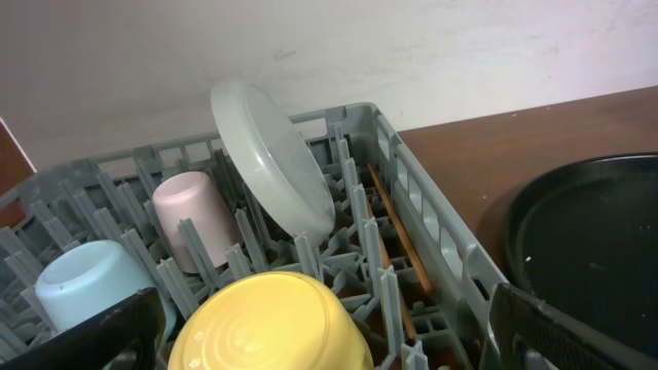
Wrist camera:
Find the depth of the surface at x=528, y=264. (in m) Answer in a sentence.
It's 0.302 metres away.
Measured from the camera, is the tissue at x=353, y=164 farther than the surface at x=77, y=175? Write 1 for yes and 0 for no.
This photo doesn't show any tissue.
